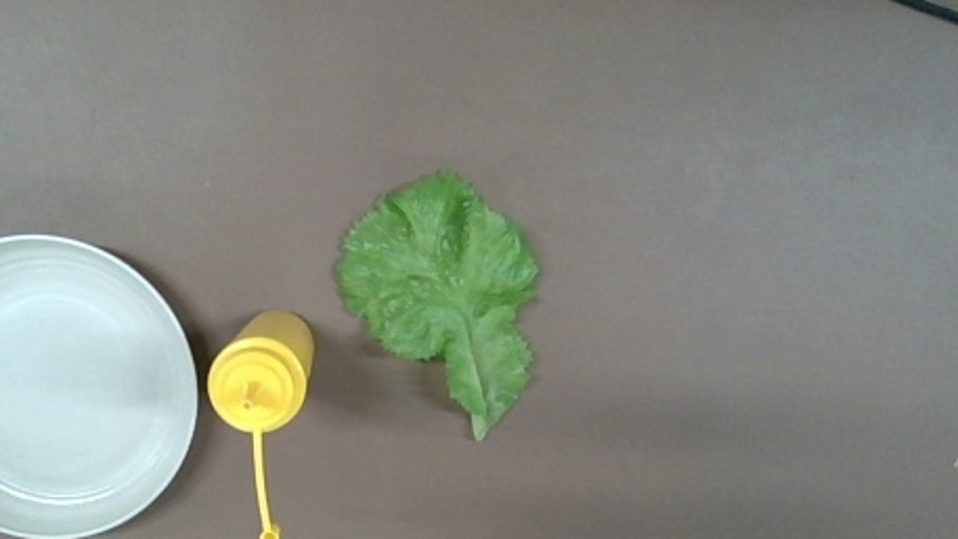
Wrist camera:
Using pixel coordinates with the origin at the top-left corner, does the yellow squeeze bottle at pixel (260, 372) have a larger x value than the lettuce leaf?
=> no
If the photo were rotated 90 degrees counterclockwise, would the yellow squeeze bottle at pixel (260, 372) appear below or above the lettuce leaf?
=> below
